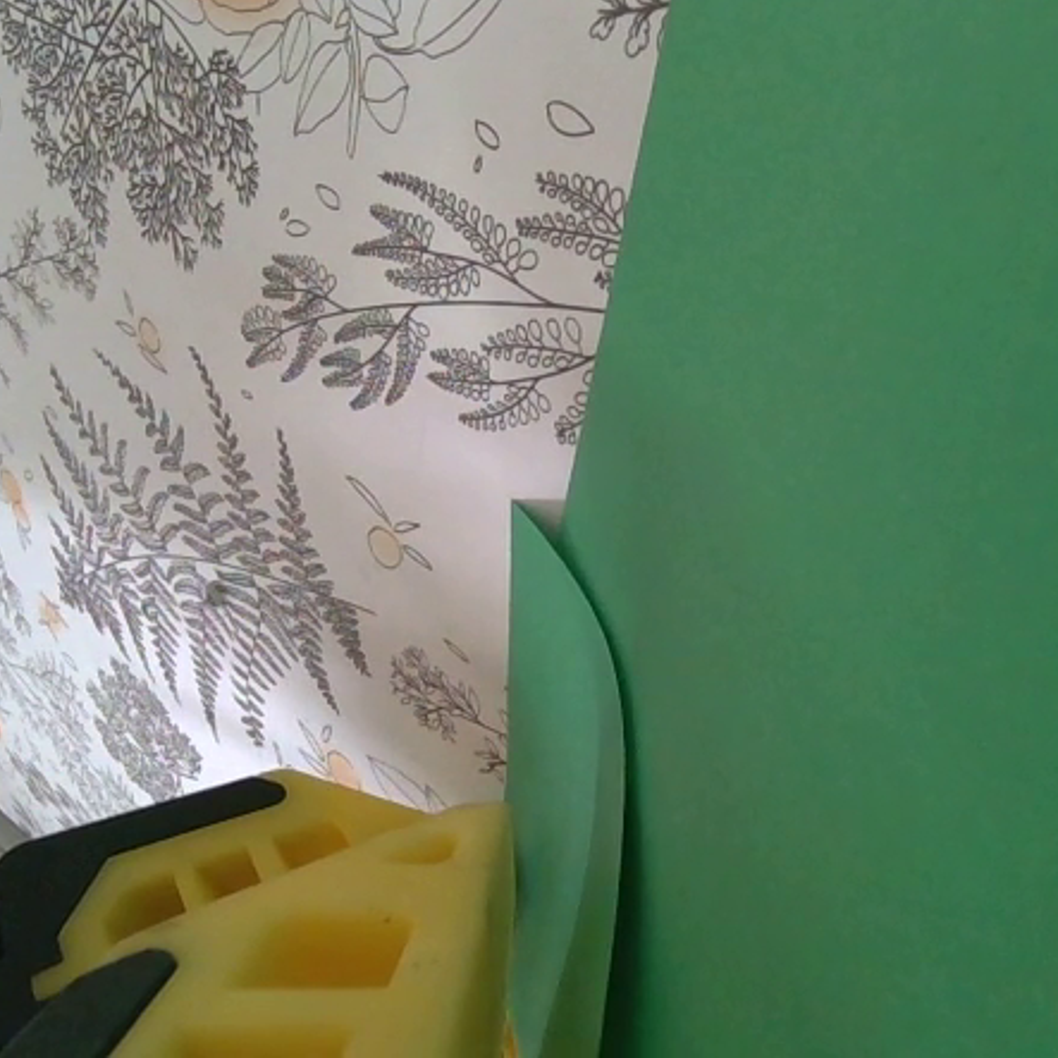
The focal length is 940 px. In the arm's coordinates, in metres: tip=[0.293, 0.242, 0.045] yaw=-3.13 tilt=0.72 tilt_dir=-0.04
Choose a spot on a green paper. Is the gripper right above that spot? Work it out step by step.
Green paper: pixel (942, 533)
Spot straight below the gripper: (727, 704)
Gap right in the picture ≈ 0.022 m
Gap up in the picture ≈ 0.030 m
Picture right, in the arm's axes = (cos(yaw), sin(yaw)) = (cos(-3.13), sin(-3.13)) = (-1.000, -0.012)
Picture up, in the arm's axes = (-sin(yaw), cos(yaw)) = (0.012, -1.000)
Move = gap right · picture right + gap up · picture up = 0.022 · (-1.000, -0.012) + 0.030 · (0.012, -1.000) = (-0.022, -0.030) m
Goal = tip + move = (0.293, 0.242) + (-0.022, -0.030) = (0.271, 0.212) m
Length of the move = √((-0.022)² + (-0.030)²) = 0.037 m
Lined up (within 0.02 m)? 0.037 ≥ 0.02, so no
